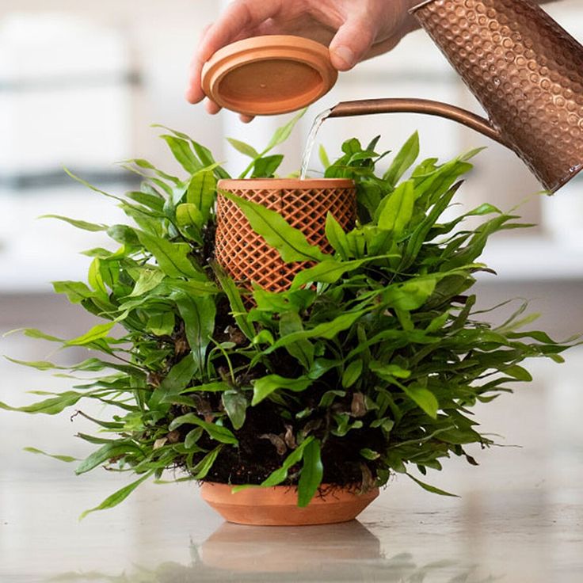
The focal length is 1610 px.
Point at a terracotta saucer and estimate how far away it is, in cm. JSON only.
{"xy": [268, 74], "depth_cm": 125.8}
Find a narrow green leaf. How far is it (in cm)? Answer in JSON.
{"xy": [320, 330], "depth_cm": 112.9}
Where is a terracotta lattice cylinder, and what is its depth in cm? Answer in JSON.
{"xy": [294, 210], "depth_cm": 121.3}
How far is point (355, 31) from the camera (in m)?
1.376
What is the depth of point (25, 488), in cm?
141.4
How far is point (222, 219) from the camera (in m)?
1.245
